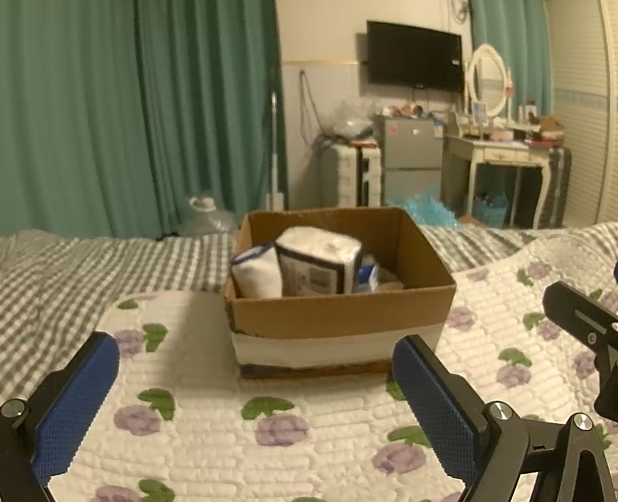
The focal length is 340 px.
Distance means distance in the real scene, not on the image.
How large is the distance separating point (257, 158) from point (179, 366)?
1.969 m

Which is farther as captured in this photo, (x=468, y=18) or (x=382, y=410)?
(x=468, y=18)

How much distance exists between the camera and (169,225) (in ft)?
7.073

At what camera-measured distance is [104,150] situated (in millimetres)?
1342

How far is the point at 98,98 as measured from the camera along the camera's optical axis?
125.3 centimetres

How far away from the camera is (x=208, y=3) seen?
66.59 inches

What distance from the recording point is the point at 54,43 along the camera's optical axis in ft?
2.763

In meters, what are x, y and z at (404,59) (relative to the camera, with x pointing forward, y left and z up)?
(1.880, -0.650, 1.195)

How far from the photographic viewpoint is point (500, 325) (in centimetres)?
39.3

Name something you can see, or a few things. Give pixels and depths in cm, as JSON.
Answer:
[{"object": "open brown cardboard box", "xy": [339, 318], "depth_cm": 28.9}, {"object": "white plastic-wrapped tissue pack", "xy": [320, 260], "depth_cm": 32.0}]

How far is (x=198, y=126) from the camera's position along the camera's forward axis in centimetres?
200.3

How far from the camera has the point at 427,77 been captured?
6.374 feet

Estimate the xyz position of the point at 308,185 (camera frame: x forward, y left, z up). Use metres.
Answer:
(2.204, 0.001, 0.425)

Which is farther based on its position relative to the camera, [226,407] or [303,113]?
[303,113]

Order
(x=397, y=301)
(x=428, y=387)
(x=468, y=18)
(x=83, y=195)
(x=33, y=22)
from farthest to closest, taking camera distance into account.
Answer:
(x=468, y=18) → (x=83, y=195) → (x=33, y=22) → (x=397, y=301) → (x=428, y=387)

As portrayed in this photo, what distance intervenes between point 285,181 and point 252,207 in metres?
0.292

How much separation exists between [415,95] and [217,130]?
1.323 m

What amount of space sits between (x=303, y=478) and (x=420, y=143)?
187.6 cm
